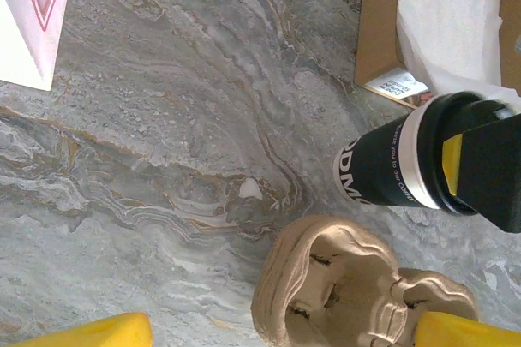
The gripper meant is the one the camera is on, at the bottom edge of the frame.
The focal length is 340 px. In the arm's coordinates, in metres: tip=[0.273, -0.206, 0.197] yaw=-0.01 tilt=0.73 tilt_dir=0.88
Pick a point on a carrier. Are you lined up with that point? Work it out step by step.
Carrier: pixel (342, 300)
Going straight down, the gripper lands at: (163, 273)
Error right in the picture ≈ 0.137 m
Error up in the picture ≈ -0.025 m
Picture right, in the arm's axes = (cos(yaw), sin(yaw)) = (cos(-0.01), sin(-0.01)) = (1.000, -0.010)
Picture up, in the arm's axes = (-sin(yaw), cos(yaw)) = (0.010, 1.000)
Move = error right × picture right + error up × picture up = 0.137 × (1.000, -0.010) + (-0.025) × (0.010, 1.000) = (0.137, -0.026) m
Target = tip + move = (0.273, -0.206) + (0.137, -0.026) = (0.410, -0.232) m
Length of the move = √(0.137² + (-0.026)²) = 0.139 m
Lined up (within 0.02 m)? 0.139 ≥ 0.02, so no
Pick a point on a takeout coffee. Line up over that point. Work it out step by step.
Takeout coffee: pixel (386, 167)
Going straight down, the gripper lands at: (163, 273)
Error right in the picture ≈ 0.146 m
Error up in the picture ≈ 0.080 m
Picture right, in the arm's axes = (cos(yaw), sin(yaw)) = (cos(-0.01), sin(-0.01)) = (1.000, -0.010)
Picture up, in the arm's axes = (-sin(yaw), cos(yaw)) = (0.010, 1.000)
Move = error right × picture right + error up × picture up = 0.146 × (1.000, -0.010) + 0.080 × (0.010, 1.000) = (0.147, 0.079) m
Target = tip + move = (0.273, -0.206) + (0.147, 0.079) = (0.420, -0.127) m
Length of the move = √(0.147² + 0.079²) = 0.167 m
Lined up already (within 0.02 m)? 0.167 ≥ 0.02, so no
